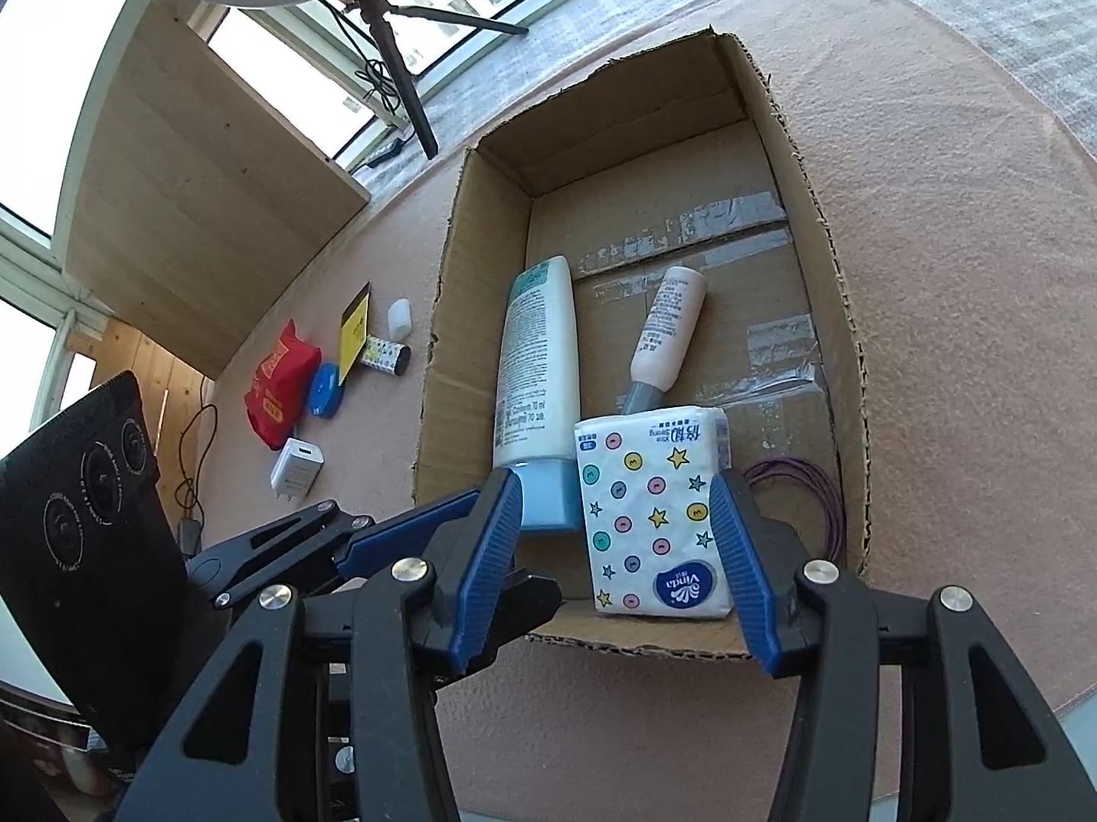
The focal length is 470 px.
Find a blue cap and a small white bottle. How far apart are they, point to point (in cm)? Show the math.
Blue cap: at (549, 481), depth: about 18.9 cm
Small white bottle: at (664, 340), depth: about 19.9 cm
Difference in the image plane: about 7.6 cm
Depth difference = 19.9 - 18.9 = 1.0 cm
Total distance = sqrt(difference in the image plane^2 + depth difference^2) = sqrt(7.6^2 + 1.0^2) = 7.7 cm
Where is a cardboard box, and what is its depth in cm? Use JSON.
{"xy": [664, 160], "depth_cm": 25.9}
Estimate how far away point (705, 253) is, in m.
0.225
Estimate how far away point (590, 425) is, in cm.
18.2
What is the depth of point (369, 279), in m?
0.403
